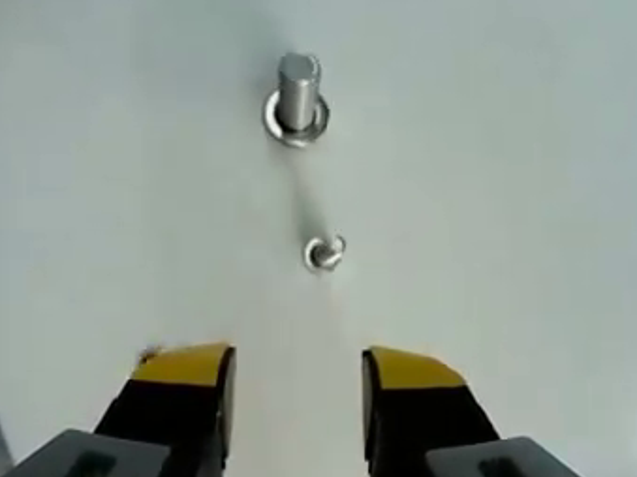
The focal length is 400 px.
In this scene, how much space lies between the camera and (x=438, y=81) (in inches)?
9.46

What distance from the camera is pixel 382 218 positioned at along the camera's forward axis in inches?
8.87

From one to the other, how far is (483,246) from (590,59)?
0.682 feet

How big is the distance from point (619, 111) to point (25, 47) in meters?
0.49

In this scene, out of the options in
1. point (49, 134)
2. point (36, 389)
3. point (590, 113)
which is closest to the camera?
point (36, 389)

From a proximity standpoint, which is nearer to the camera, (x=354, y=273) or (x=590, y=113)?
(x=354, y=273)

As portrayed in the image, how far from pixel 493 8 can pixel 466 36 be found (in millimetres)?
47

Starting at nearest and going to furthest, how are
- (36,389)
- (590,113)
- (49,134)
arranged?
1. (36,389)
2. (49,134)
3. (590,113)

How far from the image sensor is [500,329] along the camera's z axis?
0.22m

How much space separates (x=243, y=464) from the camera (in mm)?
201

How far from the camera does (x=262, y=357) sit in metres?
0.21

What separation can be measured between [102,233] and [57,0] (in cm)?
20.2

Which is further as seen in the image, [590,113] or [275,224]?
[590,113]

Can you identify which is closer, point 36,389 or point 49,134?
point 36,389

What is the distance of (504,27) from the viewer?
254 mm

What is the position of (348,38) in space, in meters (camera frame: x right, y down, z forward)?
(0.022, -0.131, 0.239)

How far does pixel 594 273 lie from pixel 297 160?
8.75 inches

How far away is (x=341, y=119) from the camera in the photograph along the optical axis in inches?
9.07

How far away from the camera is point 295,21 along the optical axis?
0.24 metres

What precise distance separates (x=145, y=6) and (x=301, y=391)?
0.27 metres

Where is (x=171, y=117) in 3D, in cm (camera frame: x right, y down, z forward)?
(-8.9, -7.2, 22.1)

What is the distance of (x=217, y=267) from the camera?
0.701 ft

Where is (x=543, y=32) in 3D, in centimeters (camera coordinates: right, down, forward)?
(19.1, -15.9, 25.7)
